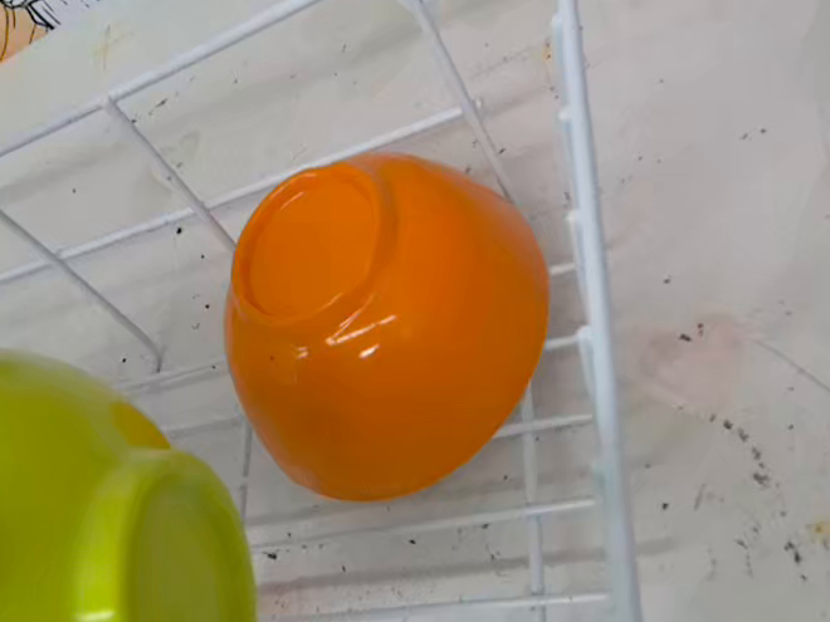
For a two-finger grasp, how wide is the orange bowl at x=390, y=267?
A: 0.37 m B: 0.71 m C: 0.10 m D: 0.19 m
C
Tell me the distance from the camera to the lime-green bowl at x=79, y=529.
A: 0.14 m B: 0.21 m C: 0.32 m
A
